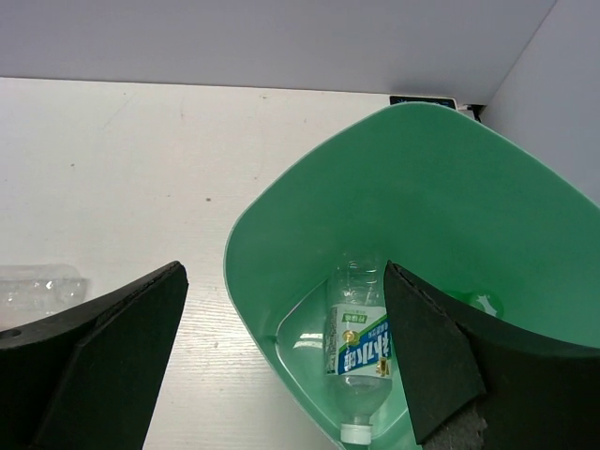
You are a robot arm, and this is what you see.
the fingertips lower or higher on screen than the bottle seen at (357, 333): higher
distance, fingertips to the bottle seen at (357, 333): 24.4 cm
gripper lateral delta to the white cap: 6.0 cm right
